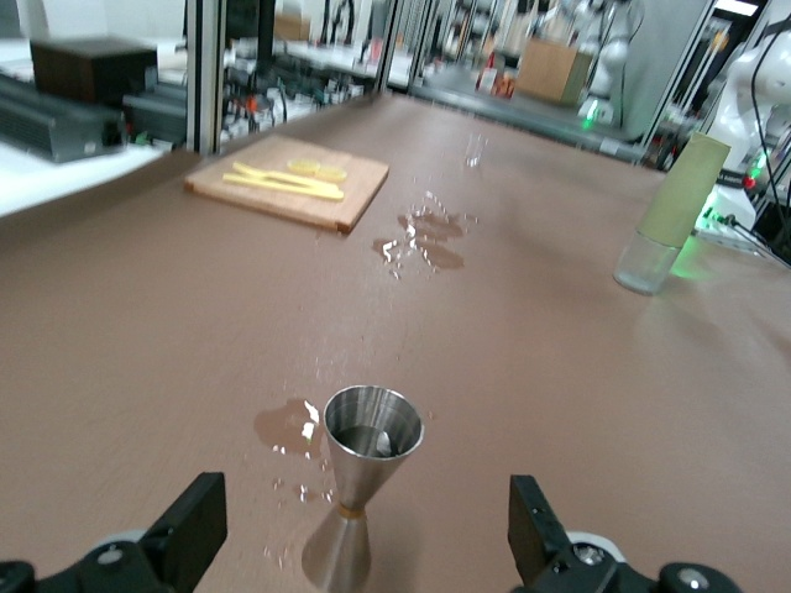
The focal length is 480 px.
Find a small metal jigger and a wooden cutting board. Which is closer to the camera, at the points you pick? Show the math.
Small metal jigger: pixel (375, 426), depth ≈ 24.7 cm
Wooden cutting board: pixel (270, 153), depth ≈ 83.0 cm
Compare the depths: 24.7 < 83.0
Closer: small metal jigger
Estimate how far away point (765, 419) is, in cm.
51.4
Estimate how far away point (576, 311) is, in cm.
63.0
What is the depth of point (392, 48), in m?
1.707
